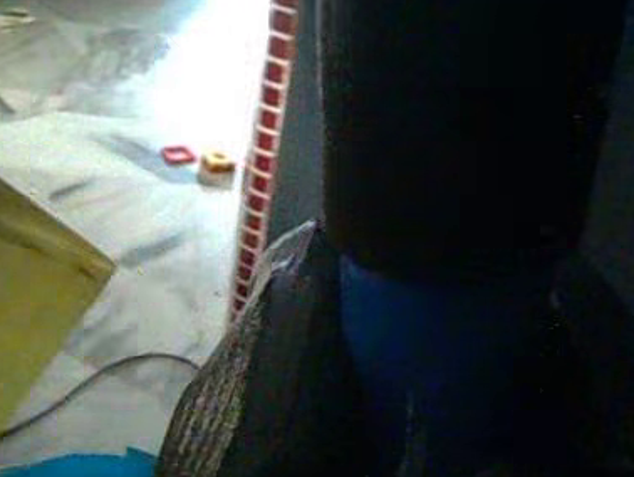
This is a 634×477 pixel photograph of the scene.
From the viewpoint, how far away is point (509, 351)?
0.07 m

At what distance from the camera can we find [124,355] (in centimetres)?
113.0

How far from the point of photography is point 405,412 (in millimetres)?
70

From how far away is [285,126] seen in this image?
1.706ft

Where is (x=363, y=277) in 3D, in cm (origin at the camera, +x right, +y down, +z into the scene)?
(0.4, 0.4, 6.4)

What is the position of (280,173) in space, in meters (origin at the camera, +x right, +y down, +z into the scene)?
(-0.028, -0.051, 0.547)

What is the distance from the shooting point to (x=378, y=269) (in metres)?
0.06

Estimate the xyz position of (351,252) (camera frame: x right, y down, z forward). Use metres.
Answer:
(0.003, 0.001, 0.063)

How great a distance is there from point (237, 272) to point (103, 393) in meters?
0.52

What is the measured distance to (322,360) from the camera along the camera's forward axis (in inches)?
2.51

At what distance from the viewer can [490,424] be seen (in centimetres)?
7.0

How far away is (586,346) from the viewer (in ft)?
0.21

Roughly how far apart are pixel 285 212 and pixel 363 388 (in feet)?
1.66

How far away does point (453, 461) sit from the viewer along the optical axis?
0.07m

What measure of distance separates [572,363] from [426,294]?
0.02 meters

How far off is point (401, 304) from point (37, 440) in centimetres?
102.9
